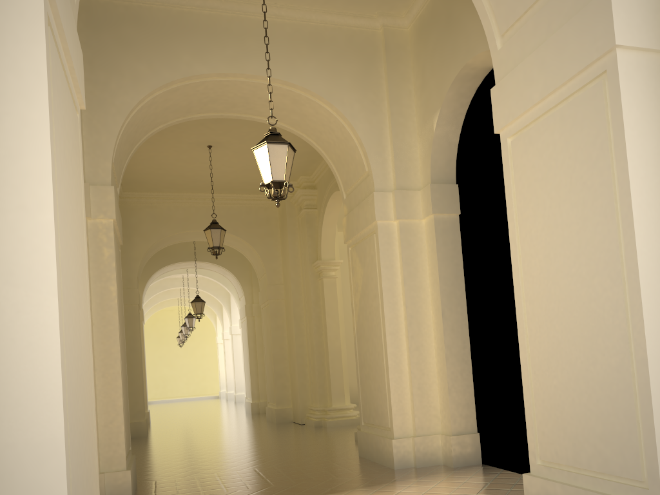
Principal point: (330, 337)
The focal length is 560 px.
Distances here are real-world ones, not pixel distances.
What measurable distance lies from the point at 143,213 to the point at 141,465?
800 cm

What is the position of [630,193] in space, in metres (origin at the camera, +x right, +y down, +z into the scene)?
(2.05, -0.98, 3.86)

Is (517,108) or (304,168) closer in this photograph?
(517,108)

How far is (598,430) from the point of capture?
426cm

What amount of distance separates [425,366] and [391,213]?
2290 mm

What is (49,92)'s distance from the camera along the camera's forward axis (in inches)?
113

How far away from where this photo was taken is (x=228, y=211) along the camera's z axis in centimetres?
1617

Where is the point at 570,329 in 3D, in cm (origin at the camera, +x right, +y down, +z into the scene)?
(191, -6, 450)

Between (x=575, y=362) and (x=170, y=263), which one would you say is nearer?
(x=575, y=362)

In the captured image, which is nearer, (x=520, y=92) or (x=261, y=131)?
(x=520, y=92)

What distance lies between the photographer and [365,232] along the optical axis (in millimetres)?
8695

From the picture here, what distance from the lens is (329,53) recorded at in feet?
26.8

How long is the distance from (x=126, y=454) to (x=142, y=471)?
2527 millimetres

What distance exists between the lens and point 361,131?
8231 millimetres

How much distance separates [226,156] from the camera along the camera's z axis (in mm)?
13204

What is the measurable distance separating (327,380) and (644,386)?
441 inches

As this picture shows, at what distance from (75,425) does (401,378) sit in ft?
18.4

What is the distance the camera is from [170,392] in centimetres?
4093

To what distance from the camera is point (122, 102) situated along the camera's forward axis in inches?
287

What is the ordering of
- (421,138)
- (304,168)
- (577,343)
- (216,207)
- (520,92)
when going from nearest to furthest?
(577,343), (520,92), (421,138), (304,168), (216,207)

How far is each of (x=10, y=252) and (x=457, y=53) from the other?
6348mm

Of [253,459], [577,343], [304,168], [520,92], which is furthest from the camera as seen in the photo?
[304,168]

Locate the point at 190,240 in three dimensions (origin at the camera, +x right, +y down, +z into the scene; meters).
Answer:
(-4.22, -2.93, 17.09)
